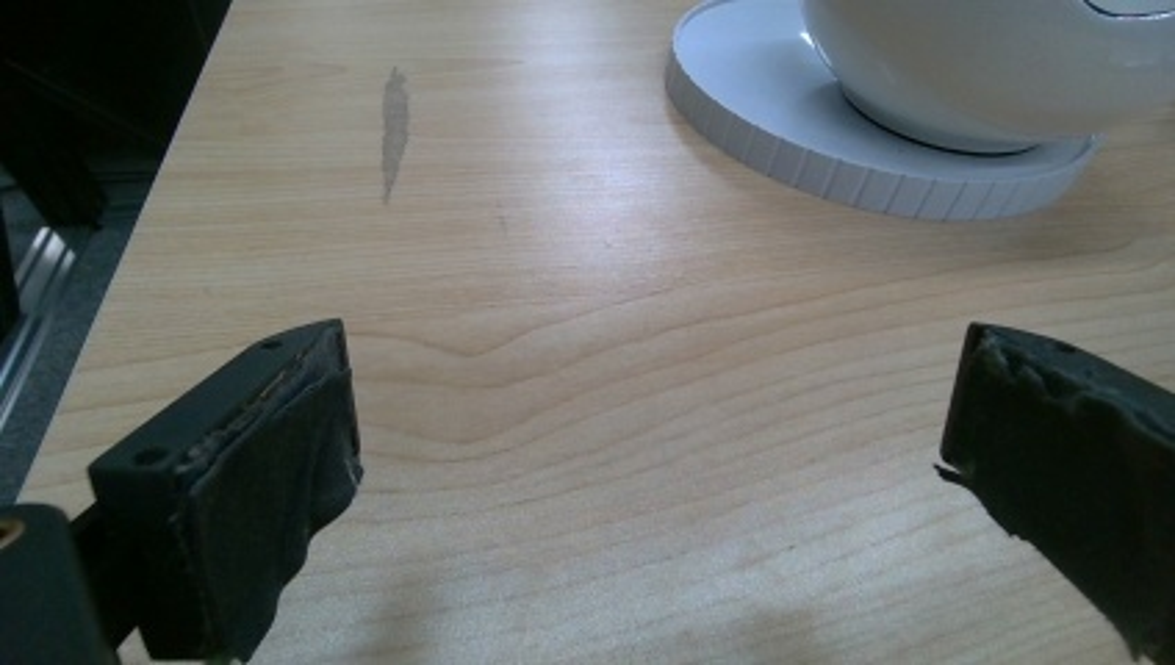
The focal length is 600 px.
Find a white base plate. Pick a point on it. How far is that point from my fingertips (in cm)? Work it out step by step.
Where the fingertips would meet: pixel (639, 372), depth ≈ 11.4 cm
White base plate: pixel (752, 90), depth ≈ 22.7 cm
Forward = object depth - fingertip depth = 22.7 - 11.4 = 11.3 cm
Right of the fingertips ≈ 5.3 cm
Down from the fingertips ≈ -9.9 cm
Total distance = sqrt(forward^2 + right^2 + down^2) = sqrt(11.3^2 + 5.3^2 + (-9.9)^2) = 15.9 cm
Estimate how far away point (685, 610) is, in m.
0.11
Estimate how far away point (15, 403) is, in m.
1.01
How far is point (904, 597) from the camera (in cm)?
11.5
